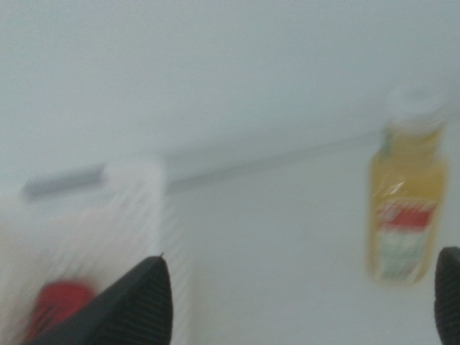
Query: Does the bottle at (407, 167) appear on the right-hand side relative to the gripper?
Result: Yes
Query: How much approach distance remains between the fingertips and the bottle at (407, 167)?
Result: 203 mm
